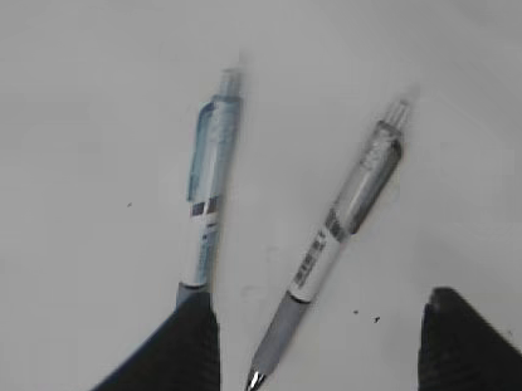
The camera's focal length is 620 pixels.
quick check: the blue pen at (210,196) left or right of the tool tip
Answer in JSON. -> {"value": "left"}
After a 76 mm push forward along its pointing axis, is the end effector still shy of the blue pen at (210,196)? Answer in JSON. -> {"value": true}
